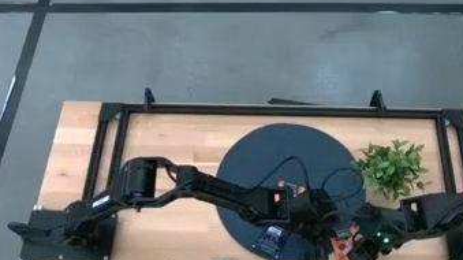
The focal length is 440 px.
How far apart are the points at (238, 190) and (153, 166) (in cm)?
16.7
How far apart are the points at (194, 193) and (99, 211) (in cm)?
21.9
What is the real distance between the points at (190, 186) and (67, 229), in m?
0.34
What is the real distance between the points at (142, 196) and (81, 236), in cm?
26.4
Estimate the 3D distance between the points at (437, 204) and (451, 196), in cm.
2.8
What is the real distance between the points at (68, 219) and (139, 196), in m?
0.28
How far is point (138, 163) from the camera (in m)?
0.76
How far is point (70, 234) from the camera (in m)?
0.92
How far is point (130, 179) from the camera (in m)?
0.75
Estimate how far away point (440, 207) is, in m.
0.80
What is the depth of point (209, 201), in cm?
81.2
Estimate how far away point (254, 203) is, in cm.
86.1
